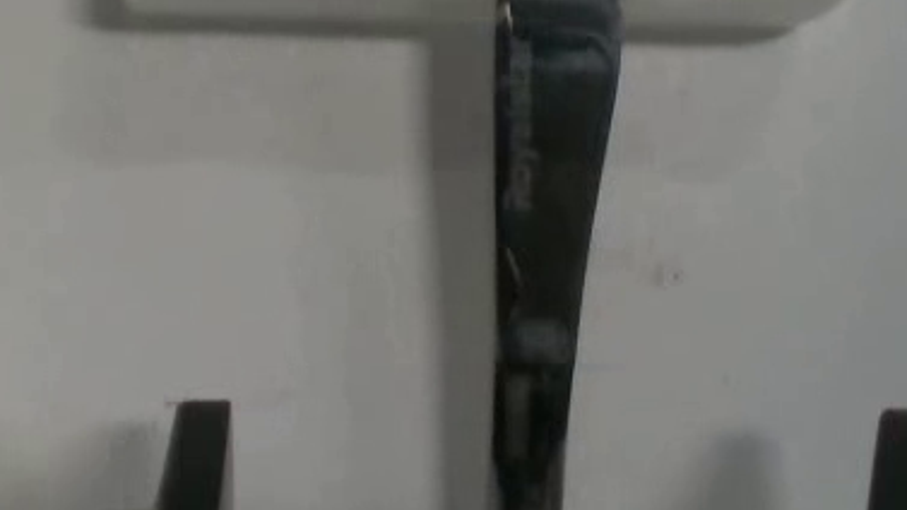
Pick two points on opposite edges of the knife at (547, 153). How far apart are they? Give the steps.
Physical span ≈ 1.5 cm
Endpoints: (495, 152), (601, 155)
Apparent span = √((601 - 495)² + (155 - 152)²) = 106 px
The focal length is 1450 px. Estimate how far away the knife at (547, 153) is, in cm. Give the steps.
Depth = focal length × physical span / apparent span = 1450 × 1.5 / 106 = 20.5 cm
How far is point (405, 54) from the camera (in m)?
0.221
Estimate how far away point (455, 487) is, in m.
0.216
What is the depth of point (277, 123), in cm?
21.9
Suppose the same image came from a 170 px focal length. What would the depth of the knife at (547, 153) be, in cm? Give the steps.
Depth = focal length × physical span / apparent span = 170 × 1.5 / 106 = 2.4 cm
